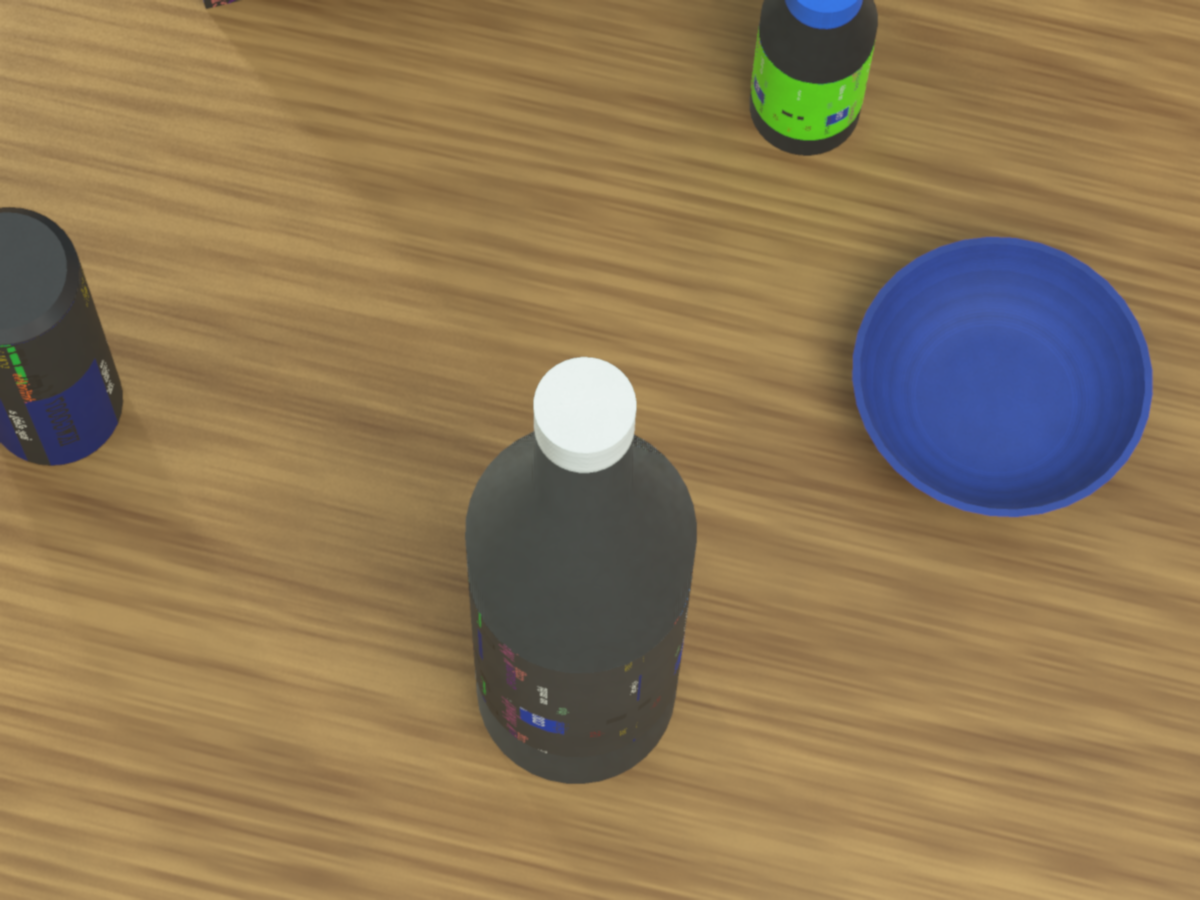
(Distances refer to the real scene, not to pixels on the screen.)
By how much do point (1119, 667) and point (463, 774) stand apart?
25.4cm

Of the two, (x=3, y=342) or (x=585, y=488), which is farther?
(x=3, y=342)

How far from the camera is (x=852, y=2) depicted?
3.993 feet

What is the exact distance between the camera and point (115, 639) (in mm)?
1240

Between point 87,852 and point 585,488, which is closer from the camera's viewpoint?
point 585,488

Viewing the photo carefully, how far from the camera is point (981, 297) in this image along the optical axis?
50.55 inches

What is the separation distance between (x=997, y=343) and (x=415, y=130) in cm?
25.0

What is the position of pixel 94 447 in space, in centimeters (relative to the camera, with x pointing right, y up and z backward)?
(-19.6, 0.1, -125.8)

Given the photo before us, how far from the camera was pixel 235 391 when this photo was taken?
1.276 metres

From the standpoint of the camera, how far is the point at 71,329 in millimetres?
1161

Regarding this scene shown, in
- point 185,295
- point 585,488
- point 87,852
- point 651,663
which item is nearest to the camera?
point 585,488

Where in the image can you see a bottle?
[579, 582]

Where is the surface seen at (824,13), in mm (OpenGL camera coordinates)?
(84, 163, -1216)

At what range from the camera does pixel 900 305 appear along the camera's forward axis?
1.272 metres

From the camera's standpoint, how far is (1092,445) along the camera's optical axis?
126.2cm

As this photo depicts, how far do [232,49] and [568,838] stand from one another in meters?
0.356

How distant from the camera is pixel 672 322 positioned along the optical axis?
4.229 feet

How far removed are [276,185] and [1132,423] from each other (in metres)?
0.353
